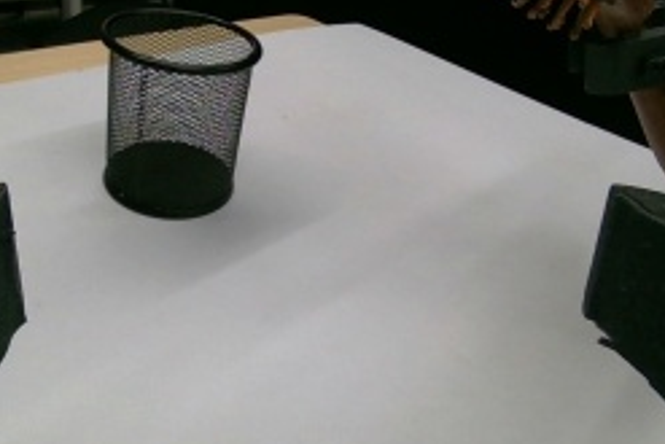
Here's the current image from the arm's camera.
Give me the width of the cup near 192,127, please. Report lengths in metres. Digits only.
0.075
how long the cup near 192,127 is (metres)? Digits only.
0.128
